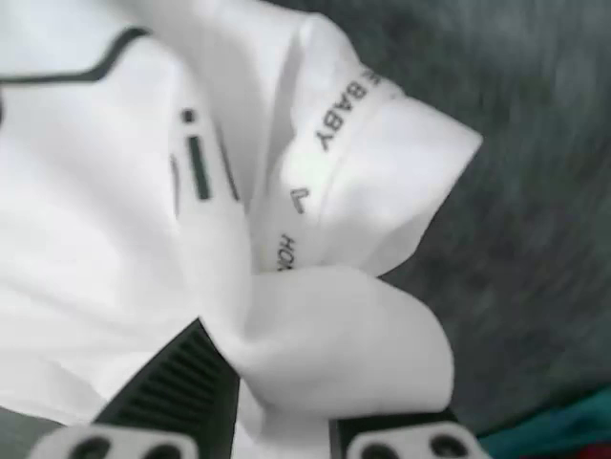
[request] Is the surface at <585, 60> in excess of 5 centimeters from the lens?
[reply] yes
[request] At what distance from the camera does the surface at <207, 398> appear? Reply in plain English.
[reply] Its depth is about 8.9 centimeters.
[request] Is it the surface at <473, 236> or the surface at <70, 440> that's closer to the camera? Reply in plain English.
[reply] The surface at <70, 440> is closer to the camera.
[request] I want the one farther from the camera, the surface at <571, 26> or the surface at <395, 424>. Reply in plain English.
[reply] Looks like the surface at <571, 26>.
[request] Given 6 centimeters, is the surface at <580, 138> nearer the camera than that?
[reply] no
[request] Between the surface at <580, 138> and the surface at <395, 424>, how far is it? Reply in plain English.
[reply] Looks like 10.6 centimeters.
